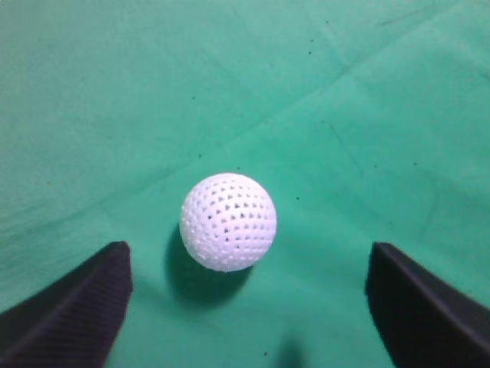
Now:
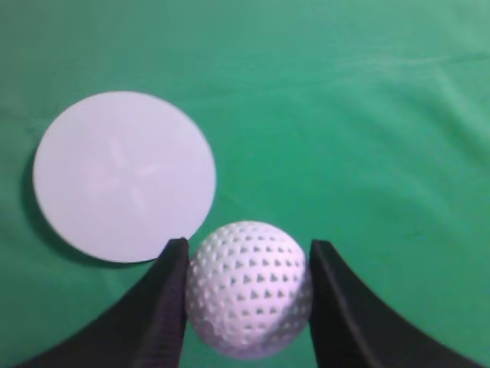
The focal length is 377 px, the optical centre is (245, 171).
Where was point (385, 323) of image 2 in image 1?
on the gripper
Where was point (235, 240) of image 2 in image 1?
moved
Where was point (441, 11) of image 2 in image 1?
[74, 129]
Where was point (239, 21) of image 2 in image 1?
out of view
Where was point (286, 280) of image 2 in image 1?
moved
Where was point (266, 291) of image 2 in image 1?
moved
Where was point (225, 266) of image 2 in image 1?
moved
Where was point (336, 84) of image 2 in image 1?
out of view
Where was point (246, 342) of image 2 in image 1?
moved
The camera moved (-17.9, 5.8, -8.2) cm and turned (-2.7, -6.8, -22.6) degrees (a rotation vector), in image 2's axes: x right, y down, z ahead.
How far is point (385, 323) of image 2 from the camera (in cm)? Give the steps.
Match in image 1: it moves with the camera, so can't triangulate
Estimated depth ≈ 7.5 cm
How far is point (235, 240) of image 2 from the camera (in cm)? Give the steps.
Match in image 1: it moved, so can't triangulate
Estimated depth ≈ 10.7 cm
